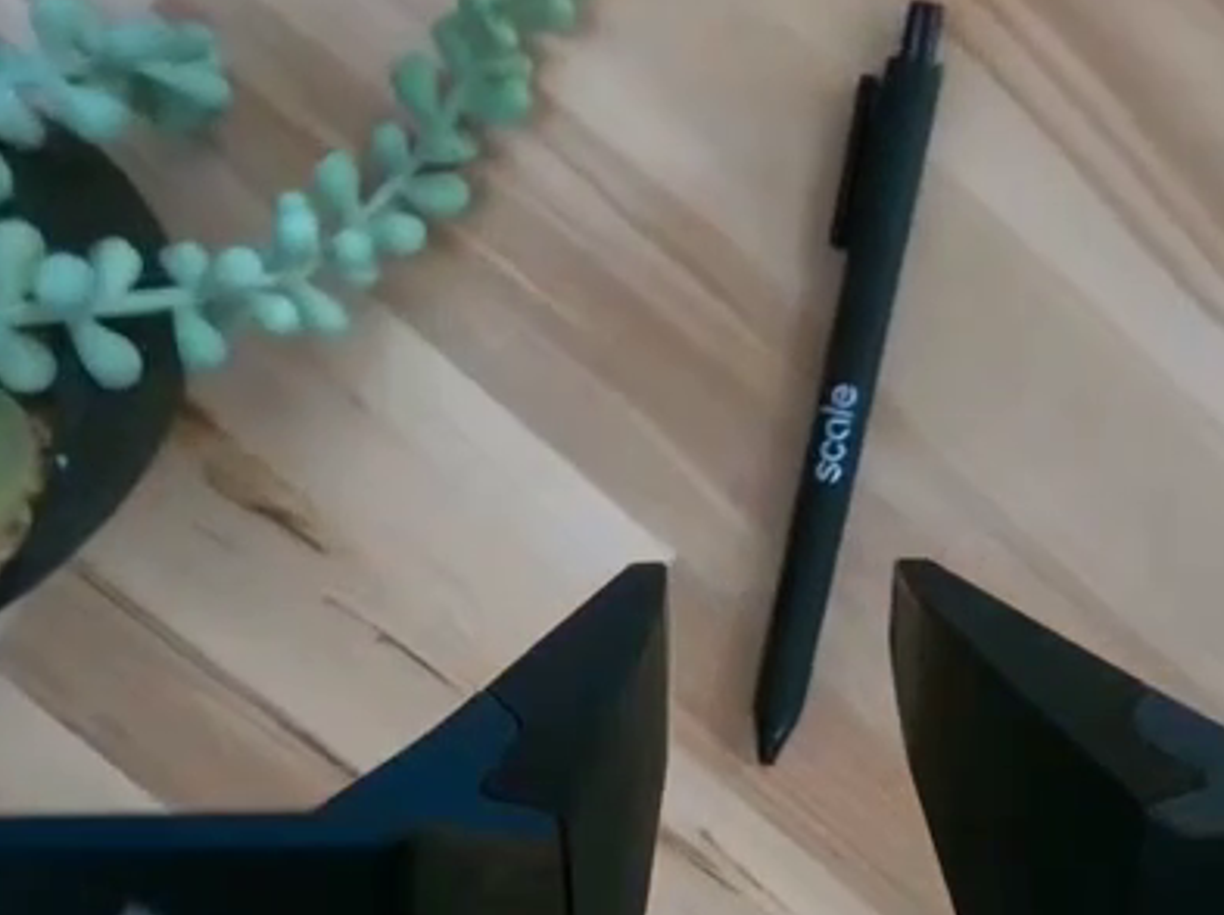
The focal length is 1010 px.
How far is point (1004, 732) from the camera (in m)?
0.076
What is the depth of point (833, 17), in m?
0.174
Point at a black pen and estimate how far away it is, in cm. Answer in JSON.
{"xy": [842, 365], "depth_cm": 18.2}
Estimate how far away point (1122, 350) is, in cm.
18.6
